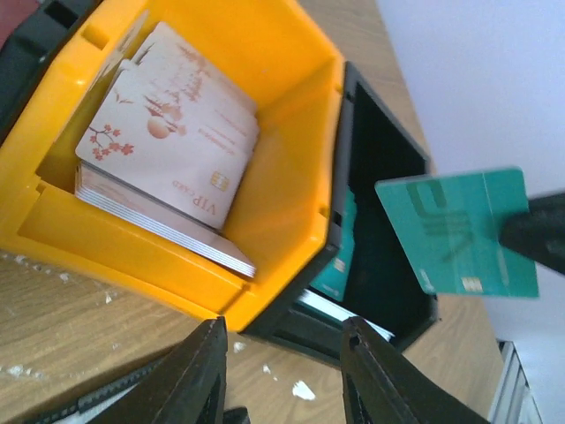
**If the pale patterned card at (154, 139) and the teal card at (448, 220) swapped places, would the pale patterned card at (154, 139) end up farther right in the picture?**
yes

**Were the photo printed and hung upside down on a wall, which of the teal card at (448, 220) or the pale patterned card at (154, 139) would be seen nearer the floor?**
the pale patterned card

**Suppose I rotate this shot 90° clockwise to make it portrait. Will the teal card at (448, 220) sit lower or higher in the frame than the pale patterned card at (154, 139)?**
lower

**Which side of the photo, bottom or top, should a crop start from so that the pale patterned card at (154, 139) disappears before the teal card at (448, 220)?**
top

